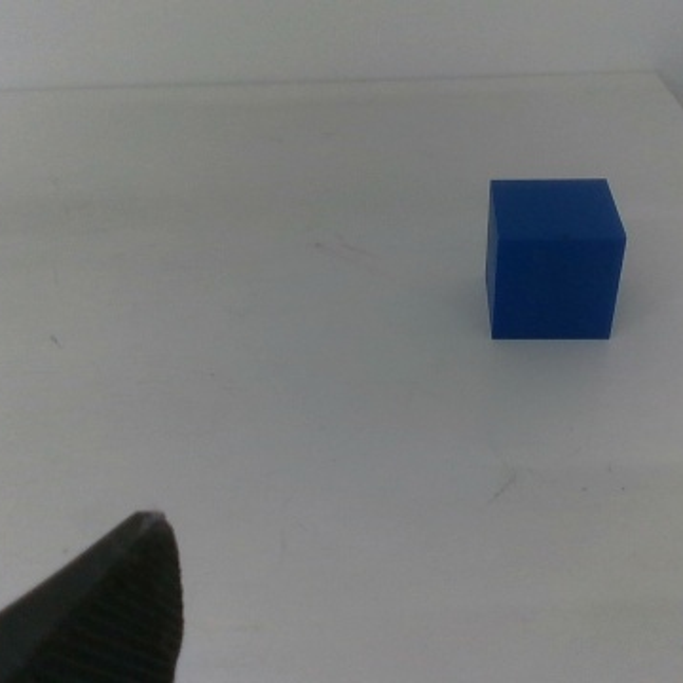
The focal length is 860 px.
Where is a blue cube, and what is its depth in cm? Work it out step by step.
Pixel: (553, 257)
Endpoints: (555, 179), (555, 338)
Size in pixels = 338 − 179 = 159 px
Actual size ≈ 7.0 cm
Distance = focal length × actual size ÷ size in pixels = 860 × 7.0 ÷ 159 = 37.9 cm
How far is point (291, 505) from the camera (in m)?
0.299
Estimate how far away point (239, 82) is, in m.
0.605
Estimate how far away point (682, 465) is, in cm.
31.0
